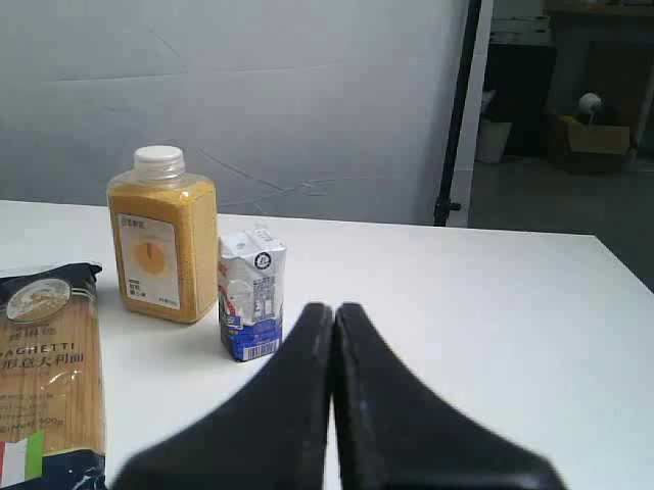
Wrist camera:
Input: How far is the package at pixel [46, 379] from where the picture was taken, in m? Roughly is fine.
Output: 0.36 m
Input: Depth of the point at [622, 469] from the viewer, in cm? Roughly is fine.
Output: 35 cm
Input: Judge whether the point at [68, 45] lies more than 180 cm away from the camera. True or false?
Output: false
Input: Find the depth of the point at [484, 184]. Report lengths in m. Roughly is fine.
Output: 3.20 m
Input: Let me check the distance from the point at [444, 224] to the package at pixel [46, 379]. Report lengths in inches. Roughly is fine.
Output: 28 in
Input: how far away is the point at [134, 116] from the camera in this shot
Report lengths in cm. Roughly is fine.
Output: 89 cm
